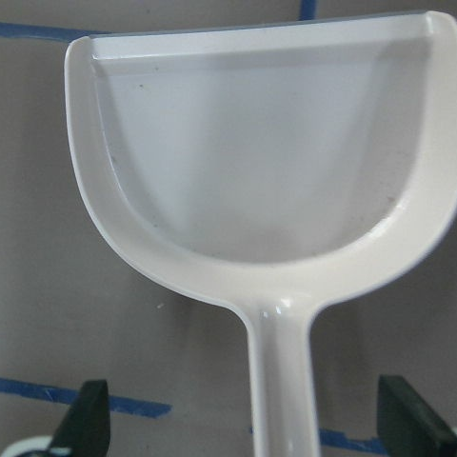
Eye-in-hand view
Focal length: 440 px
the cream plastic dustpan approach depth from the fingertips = 10.8 cm
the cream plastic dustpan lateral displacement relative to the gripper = 2.7 cm to the right
